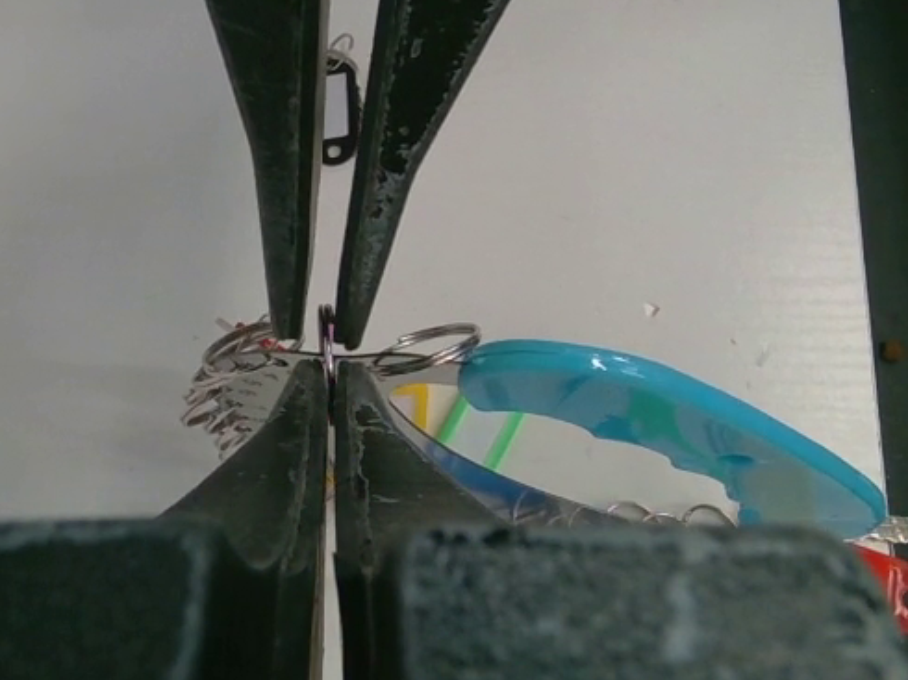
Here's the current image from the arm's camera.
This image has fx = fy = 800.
* **the turquoise segment at (612,391) left or right of hand:** Right
* **the turquoise segment at (612,391) camera distance:** 14.1 centimetres
